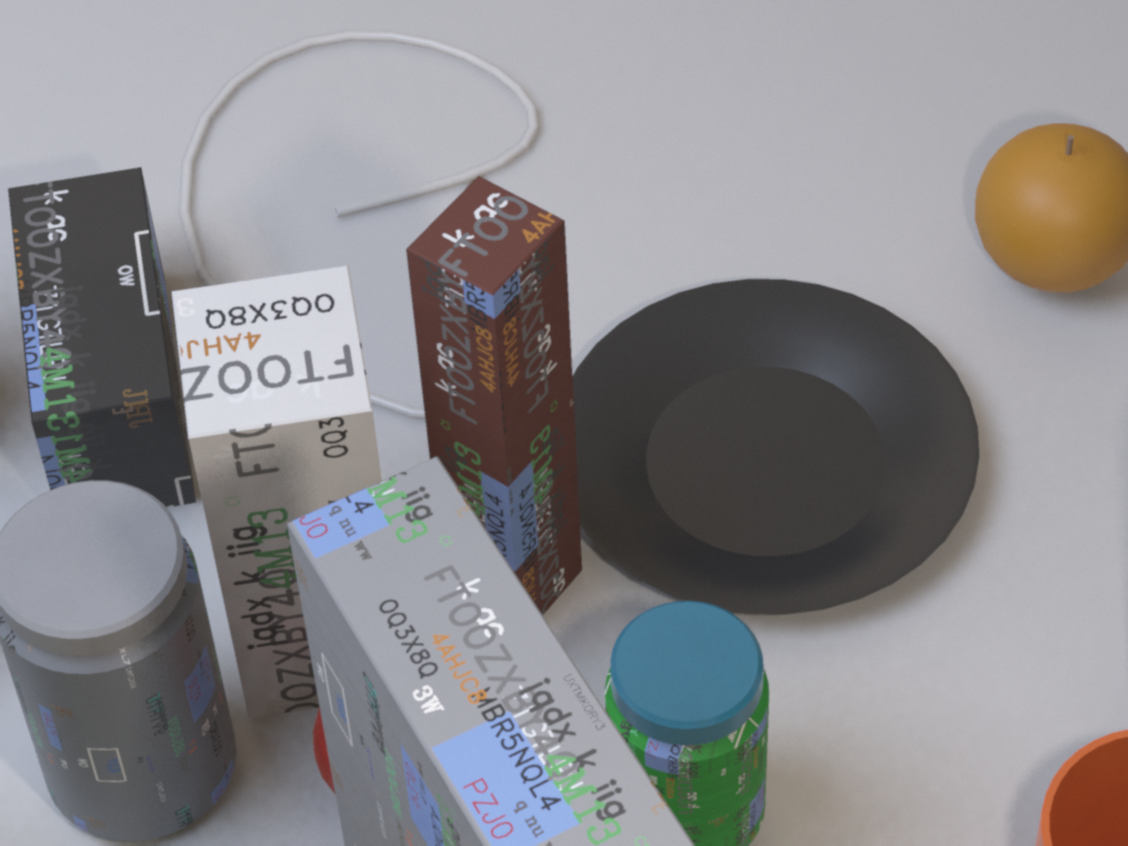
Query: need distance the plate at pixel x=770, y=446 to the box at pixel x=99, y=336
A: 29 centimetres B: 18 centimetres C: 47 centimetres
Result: A
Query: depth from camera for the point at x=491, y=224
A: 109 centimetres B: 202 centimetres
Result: A
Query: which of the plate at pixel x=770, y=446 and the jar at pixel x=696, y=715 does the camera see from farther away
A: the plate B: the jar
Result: A
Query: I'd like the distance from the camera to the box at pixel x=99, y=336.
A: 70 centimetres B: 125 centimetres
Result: B
